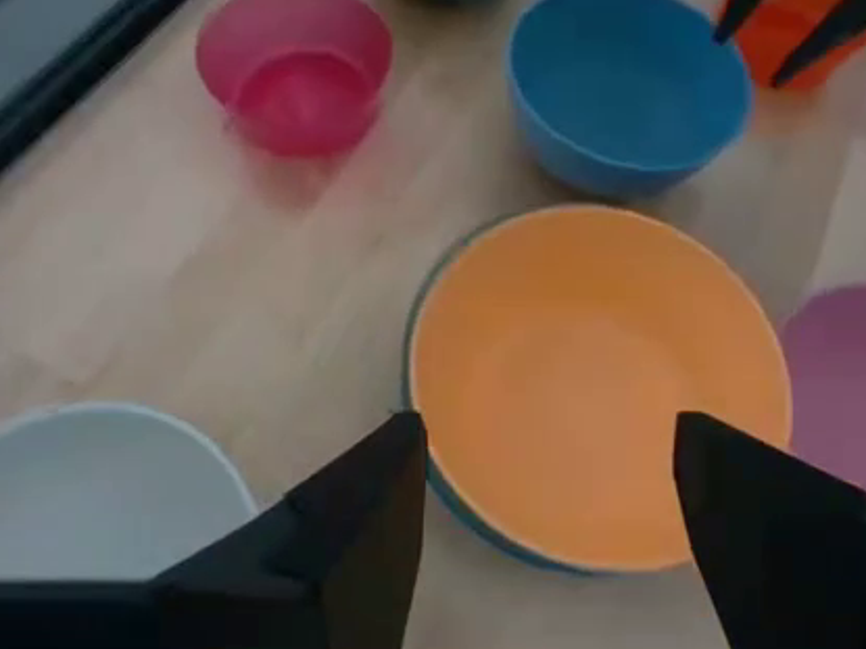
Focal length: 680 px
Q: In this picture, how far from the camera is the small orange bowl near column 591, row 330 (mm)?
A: Approx. 370mm.
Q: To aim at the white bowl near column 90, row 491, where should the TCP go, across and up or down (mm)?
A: Left: 201mm and down: 123mm.
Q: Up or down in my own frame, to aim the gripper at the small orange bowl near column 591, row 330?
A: Down.
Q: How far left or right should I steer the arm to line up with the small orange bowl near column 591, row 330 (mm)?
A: Right: 40mm.
